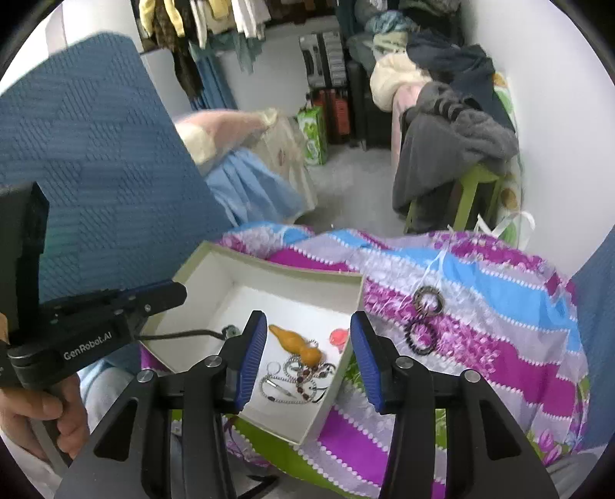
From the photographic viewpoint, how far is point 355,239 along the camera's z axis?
1.391 feet

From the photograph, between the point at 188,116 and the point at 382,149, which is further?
the point at 382,149

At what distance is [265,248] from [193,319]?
0.17 m

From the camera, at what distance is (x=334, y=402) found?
24.2 centimetres

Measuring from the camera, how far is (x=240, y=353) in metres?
0.08

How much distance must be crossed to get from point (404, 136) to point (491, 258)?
0.59 meters

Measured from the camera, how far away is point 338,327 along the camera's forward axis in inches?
12.41

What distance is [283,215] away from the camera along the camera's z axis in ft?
2.13

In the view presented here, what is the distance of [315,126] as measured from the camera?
46.88 inches

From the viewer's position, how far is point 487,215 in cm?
67.0

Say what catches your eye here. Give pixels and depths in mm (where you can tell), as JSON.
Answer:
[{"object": "orange gourd pendant", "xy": [298, 346], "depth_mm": 294}, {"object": "black cord", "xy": [231, 330]}, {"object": "pink charm", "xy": [338, 338], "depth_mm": 300}, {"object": "striped cloth", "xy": [481, 326], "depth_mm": 264}]

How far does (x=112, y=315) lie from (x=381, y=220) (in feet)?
3.40

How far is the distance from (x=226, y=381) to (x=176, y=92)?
2531 mm

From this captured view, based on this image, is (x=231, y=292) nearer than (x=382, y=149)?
Yes

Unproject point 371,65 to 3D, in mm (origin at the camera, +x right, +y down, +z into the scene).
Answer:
(367, -1052, 951)

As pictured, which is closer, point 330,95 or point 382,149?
point 330,95

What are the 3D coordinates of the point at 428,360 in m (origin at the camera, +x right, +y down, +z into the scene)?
(0.160, 0.137, 0.257)

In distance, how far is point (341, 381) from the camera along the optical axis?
0.782 ft
